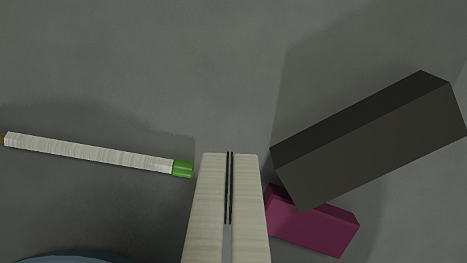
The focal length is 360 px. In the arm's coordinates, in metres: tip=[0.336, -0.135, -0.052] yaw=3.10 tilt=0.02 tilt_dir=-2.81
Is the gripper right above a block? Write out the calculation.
Block: at (368, 140)
Where the gripper would land: (229, 123)
Gap right in the picture ≈ 0.065 m
Gap up in the picture ≈ 0.004 m
Picture right, in the arm's axes = (cos(yaw), sin(yaw)) = (cos(3.10), sin(3.10)) = (-0.999, 0.042)
Picture up, in the arm's axes = (-sin(yaw), cos(yaw)) = (-0.042, -0.999)
Move = gap right · picture right + gap up · picture up = 0.065 · (-0.999, 0.042) + 0.004 · (-0.042, -0.999) = (-0.065, -0.001) m
Goal = tip + move = (0.336, -0.135) + (-0.065, -0.001) = (0.271, -0.136) m
Distance to move = √((-0.065)² + (-0.001)²) = 0.065 m
Lined up (within 0.02 m)? 0.065 ≥ 0.02, so no
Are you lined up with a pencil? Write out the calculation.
Pencil: at (91, 153)
Where the gripper would land: (229, 123)
Gap right in the picture ≈ -0.072 m
Gap up in the picture ≈ -0.015 m
Picture right, in the arm's axes = (cos(yaw), sin(yaw)) = (cos(3.10), sin(3.10)) = (-0.999, 0.042)
Picture up, in the arm's axes = (-sin(yaw), cos(yaw)) = (-0.042, -0.999)
Move = gap right · picture right + gap up · picture up = -0.072 · (-0.999, 0.042) + (-0.015) · (-0.042, -0.999) = (0.073, 0.012) m
Goal = tip + move = (0.336, -0.135) + (0.073, 0.012) = (0.409, -0.123) m
Distance to move = √(0.073² + 0.012²) = 0.074 m
Lined up (within 0.02 m)? 0.074 ≥ 0.02, so no
